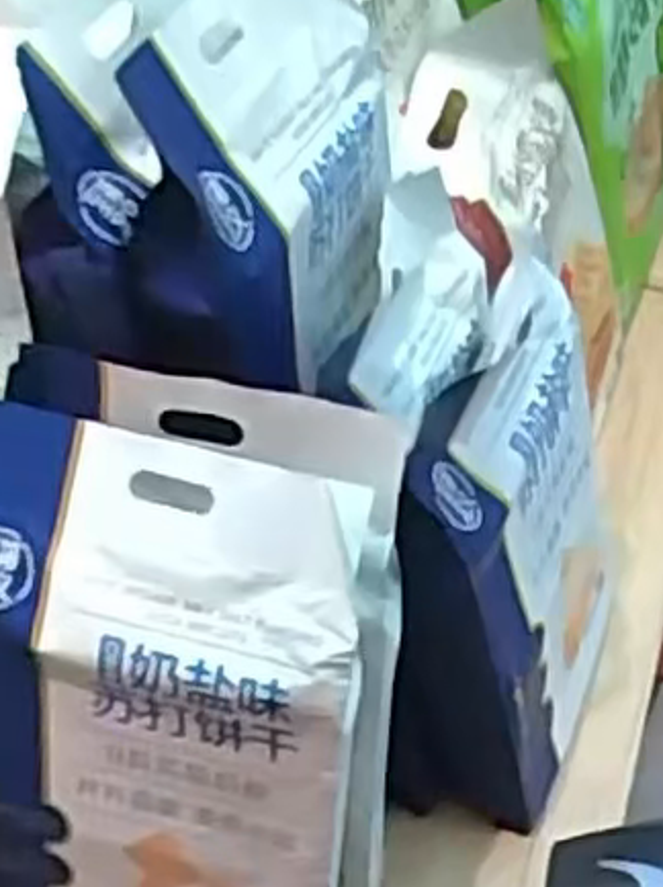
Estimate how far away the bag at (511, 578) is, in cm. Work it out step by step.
Edges: (518, 253), (500, 829)
True span ≈ 35.4 cm
Span in the image = √((518 - 500)² + (829 - 253)²) = 576 px
Focal length ≈ 1370 px
Depth = focal length × true span / span in the image = 1370 × 35.4 / 576 = 84.2 cm
